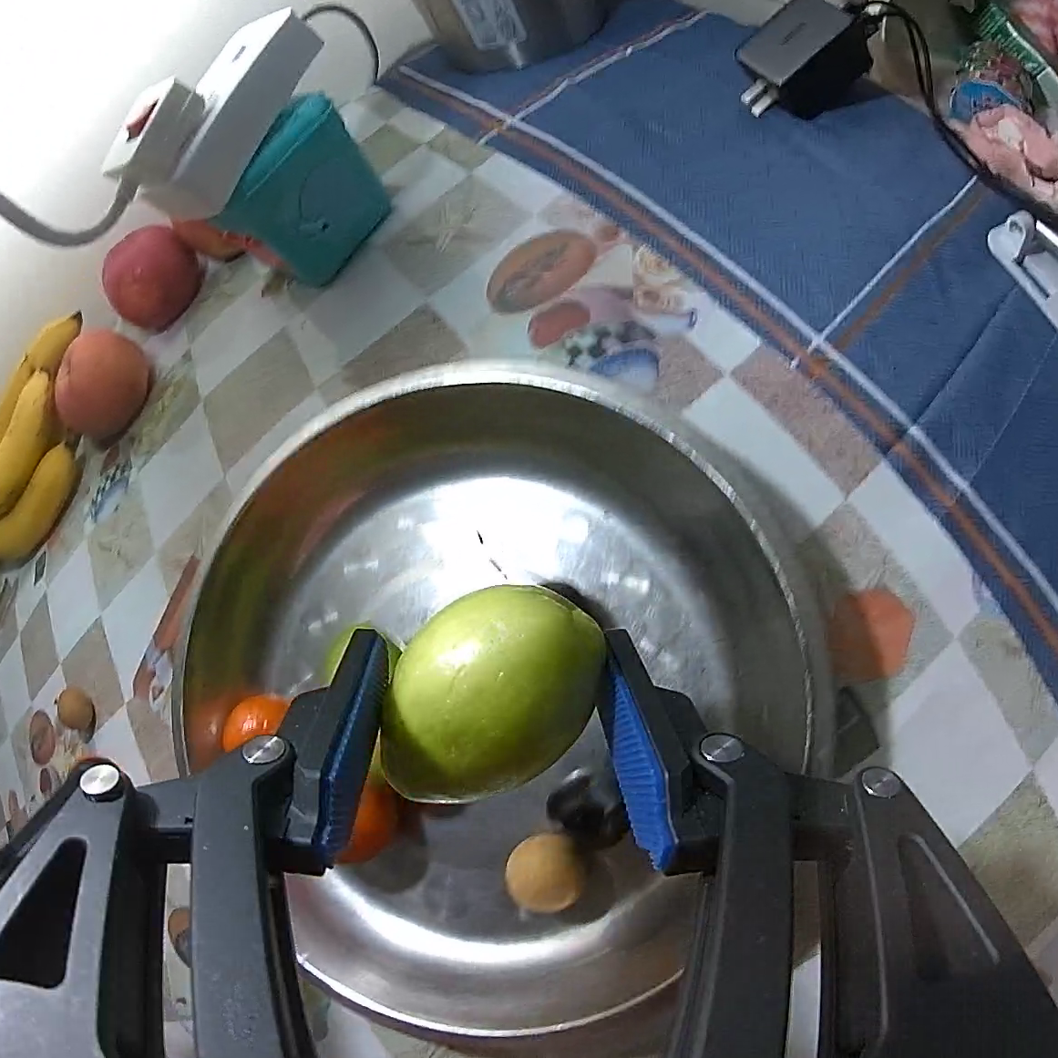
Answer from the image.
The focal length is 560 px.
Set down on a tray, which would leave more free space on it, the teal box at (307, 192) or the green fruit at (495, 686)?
the green fruit
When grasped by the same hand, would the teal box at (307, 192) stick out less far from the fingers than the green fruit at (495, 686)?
no
